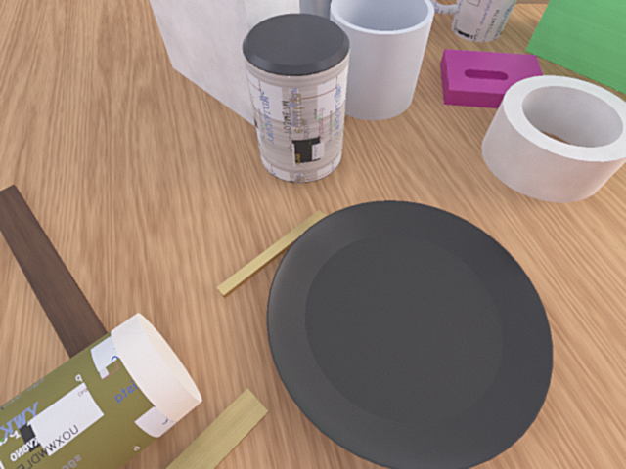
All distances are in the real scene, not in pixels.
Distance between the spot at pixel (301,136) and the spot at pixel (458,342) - 180 mm
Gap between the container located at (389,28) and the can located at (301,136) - 36 mm
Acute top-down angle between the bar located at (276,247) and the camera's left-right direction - 43 degrees
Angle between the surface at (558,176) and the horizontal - 90 degrees
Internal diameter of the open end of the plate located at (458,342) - 179 mm
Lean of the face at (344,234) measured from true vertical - 65 degrees
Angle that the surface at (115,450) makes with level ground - 66 degrees
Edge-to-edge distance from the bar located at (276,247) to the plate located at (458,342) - 11 mm
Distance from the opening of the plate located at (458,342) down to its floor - 12 mm
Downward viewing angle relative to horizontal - 56 degrees
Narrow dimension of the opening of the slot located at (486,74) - 16 mm
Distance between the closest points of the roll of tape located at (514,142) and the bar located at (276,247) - 158 mm
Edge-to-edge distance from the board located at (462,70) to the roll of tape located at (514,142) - 14 mm
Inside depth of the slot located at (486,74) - 8 mm
